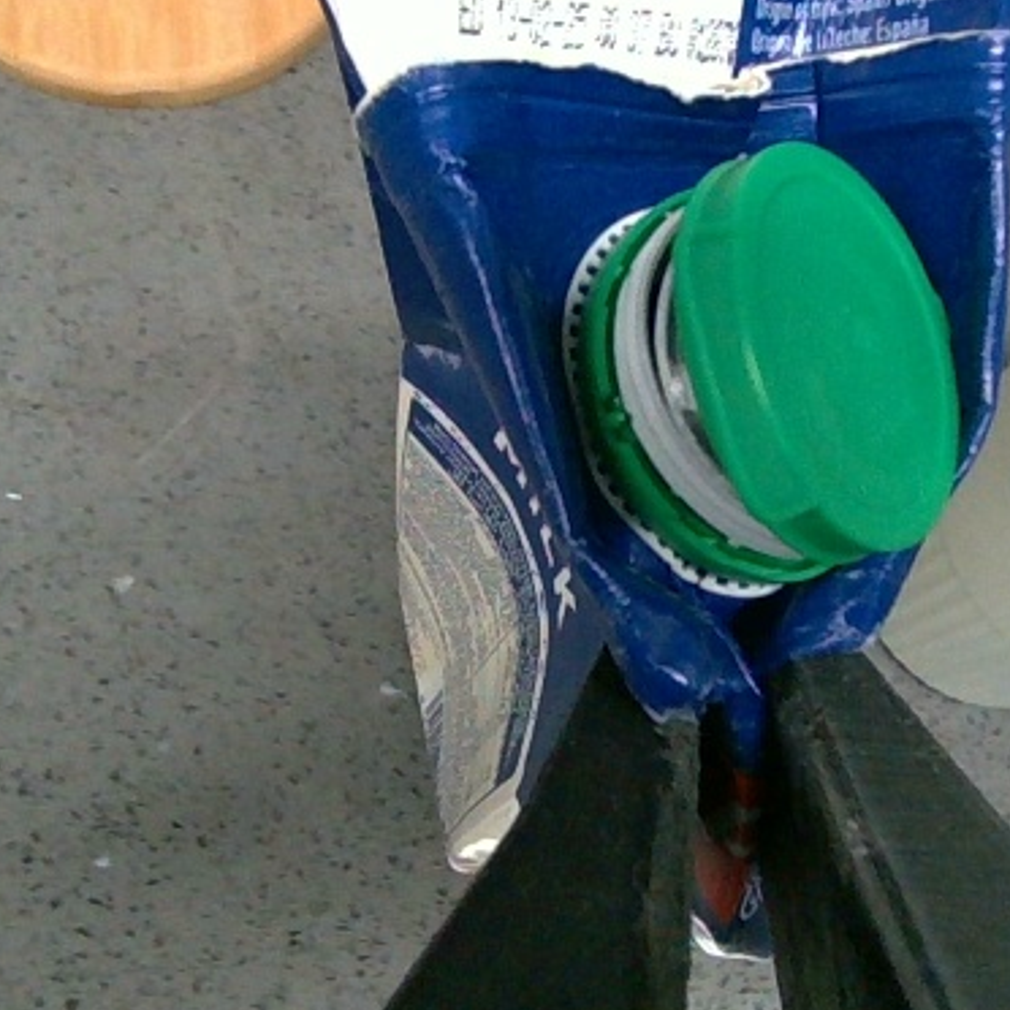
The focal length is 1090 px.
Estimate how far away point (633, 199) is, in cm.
8.8
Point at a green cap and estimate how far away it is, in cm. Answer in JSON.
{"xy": [815, 348], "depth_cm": 7.3}
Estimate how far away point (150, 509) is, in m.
0.274
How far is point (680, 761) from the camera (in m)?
0.072
